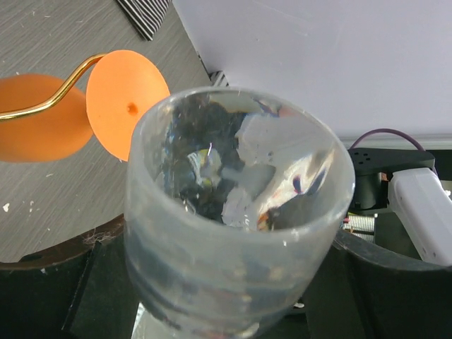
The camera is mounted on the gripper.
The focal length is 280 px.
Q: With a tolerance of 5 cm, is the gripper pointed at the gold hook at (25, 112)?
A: No
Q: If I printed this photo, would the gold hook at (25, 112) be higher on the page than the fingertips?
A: Yes.
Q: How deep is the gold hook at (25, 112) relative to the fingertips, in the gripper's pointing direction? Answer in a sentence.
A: Along the tool axis, the gold hook at (25, 112) sits beyond the tool tip by 28 mm.
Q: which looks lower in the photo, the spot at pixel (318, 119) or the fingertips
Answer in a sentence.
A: The fingertips are lower in the photo.
